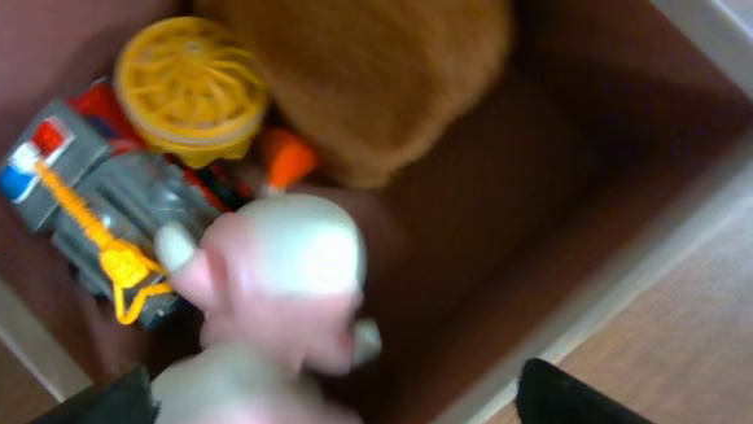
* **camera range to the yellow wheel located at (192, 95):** 15 centimeters
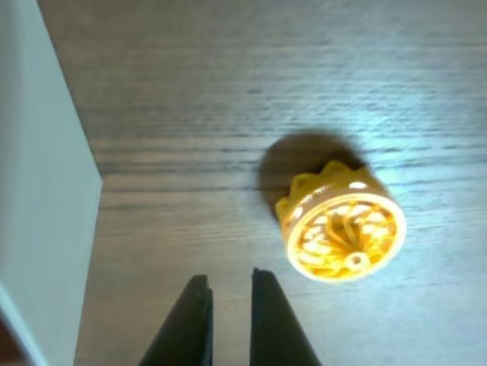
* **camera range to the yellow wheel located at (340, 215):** 19 centimeters
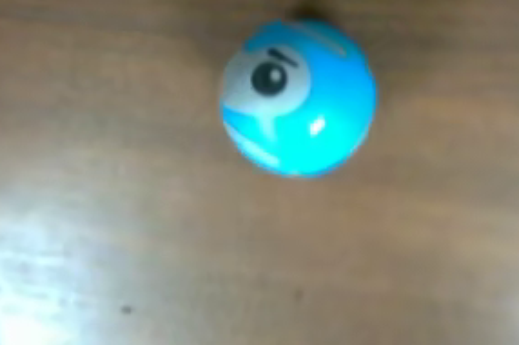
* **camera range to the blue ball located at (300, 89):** 20 centimeters
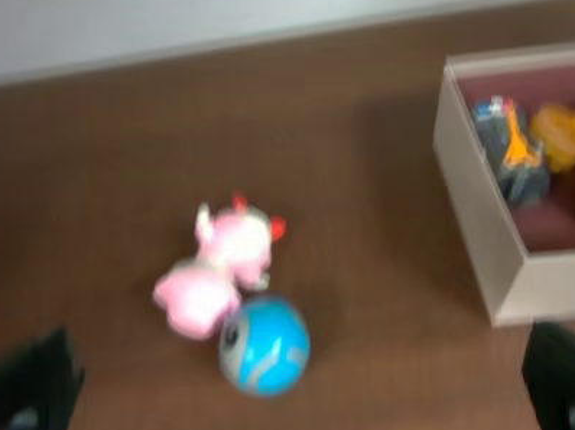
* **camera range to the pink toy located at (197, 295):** 32 centimeters
